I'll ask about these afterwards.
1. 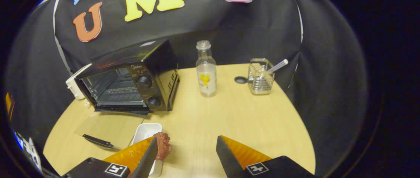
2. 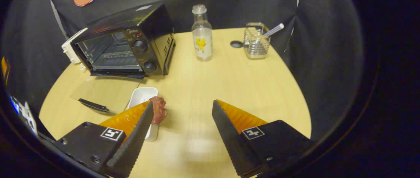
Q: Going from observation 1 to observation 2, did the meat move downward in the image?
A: no
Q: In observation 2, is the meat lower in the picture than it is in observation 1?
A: no
